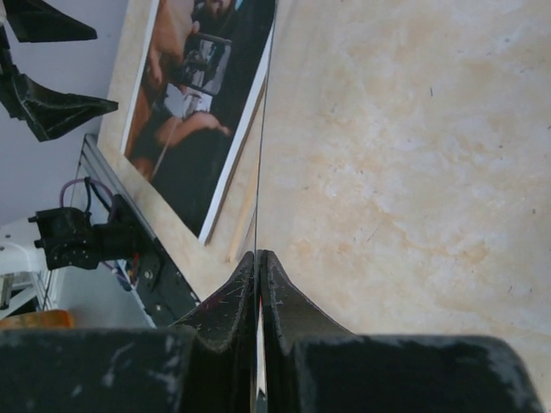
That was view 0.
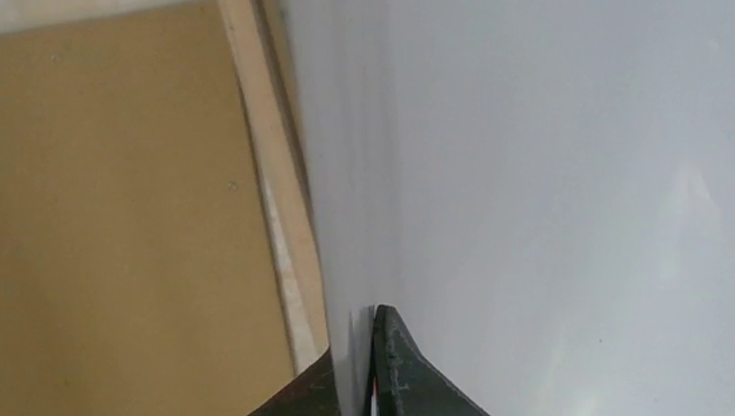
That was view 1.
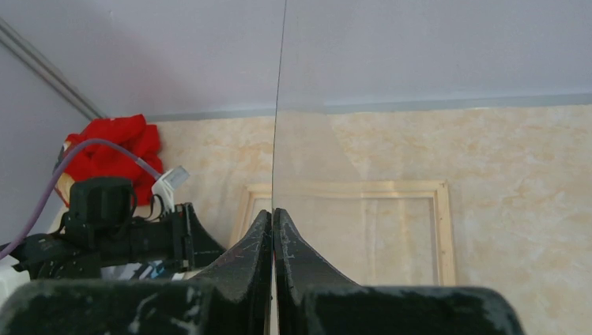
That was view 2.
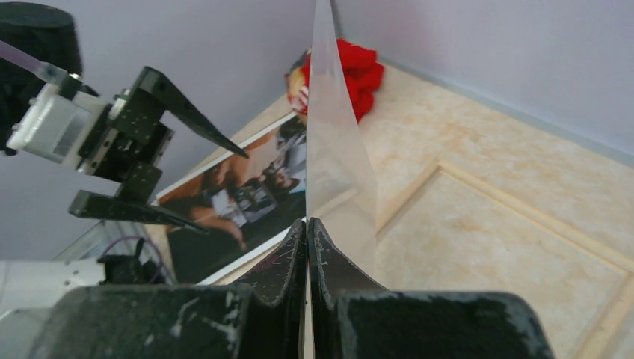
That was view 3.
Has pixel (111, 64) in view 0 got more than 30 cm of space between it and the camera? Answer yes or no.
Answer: Yes.
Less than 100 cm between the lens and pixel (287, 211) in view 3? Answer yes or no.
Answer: Yes.
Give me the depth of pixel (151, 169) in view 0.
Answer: 58.9 cm.
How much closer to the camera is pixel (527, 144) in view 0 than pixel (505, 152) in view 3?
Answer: 35.3 cm.
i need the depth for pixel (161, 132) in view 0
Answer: 56.5 cm.
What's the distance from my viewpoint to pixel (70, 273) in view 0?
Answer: 88.7 cm.
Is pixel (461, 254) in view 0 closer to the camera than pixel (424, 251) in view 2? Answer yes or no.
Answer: Yes.
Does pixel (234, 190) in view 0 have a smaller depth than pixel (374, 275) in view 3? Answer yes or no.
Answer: Yes.
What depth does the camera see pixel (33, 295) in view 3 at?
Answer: 44.1 cm.
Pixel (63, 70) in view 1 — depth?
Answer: 30.8 cm.
